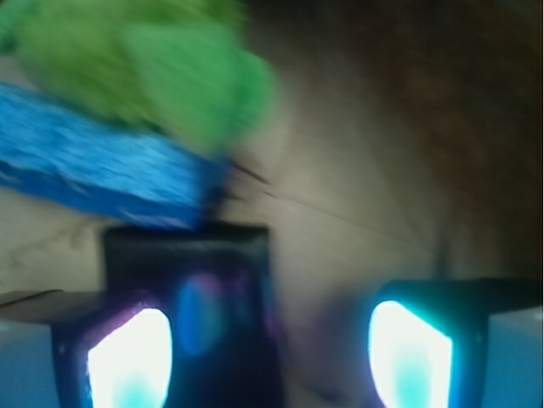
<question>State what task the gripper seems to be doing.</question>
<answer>Reaching to pick up an object</answer>
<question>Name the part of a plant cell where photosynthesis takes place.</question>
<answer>The chloroplast</answer>
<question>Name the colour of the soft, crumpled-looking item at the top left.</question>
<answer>Green</answer>
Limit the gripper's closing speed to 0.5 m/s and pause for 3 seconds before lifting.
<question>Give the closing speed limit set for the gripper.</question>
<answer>0.5 m/s</answer>
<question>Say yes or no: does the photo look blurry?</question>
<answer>Yes</answer>
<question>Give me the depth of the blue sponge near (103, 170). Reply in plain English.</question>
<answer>About 5.4 cm from the camera.</answer>
